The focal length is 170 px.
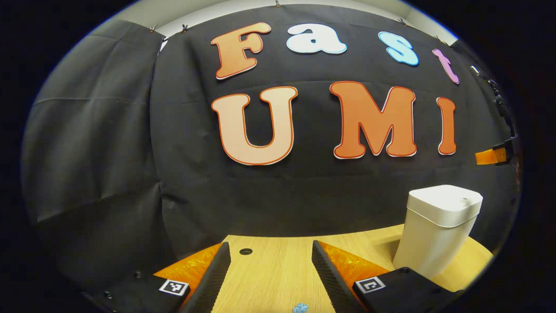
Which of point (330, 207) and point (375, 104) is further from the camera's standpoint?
point (330, 207)

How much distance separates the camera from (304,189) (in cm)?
62.2

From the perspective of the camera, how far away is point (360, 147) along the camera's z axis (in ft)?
1.864

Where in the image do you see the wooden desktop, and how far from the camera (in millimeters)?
(270,289), 349 millimeters

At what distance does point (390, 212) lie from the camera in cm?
59.2

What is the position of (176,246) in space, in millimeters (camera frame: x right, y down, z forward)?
(-434, 425, 520)

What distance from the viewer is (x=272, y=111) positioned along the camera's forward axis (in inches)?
23.09

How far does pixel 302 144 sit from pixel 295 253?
479 mm

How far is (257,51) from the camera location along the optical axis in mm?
582

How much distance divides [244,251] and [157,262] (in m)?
0.395

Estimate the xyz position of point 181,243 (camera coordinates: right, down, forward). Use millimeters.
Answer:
(-416, 416, 539)

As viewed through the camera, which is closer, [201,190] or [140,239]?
[140,239]

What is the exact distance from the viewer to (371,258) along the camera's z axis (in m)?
0.426

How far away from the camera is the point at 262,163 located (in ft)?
2.009

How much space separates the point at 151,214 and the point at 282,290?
54.6cm

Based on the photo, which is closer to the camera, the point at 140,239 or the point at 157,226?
the point at 140,239

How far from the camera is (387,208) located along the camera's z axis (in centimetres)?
59.4

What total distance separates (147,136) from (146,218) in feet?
1.172
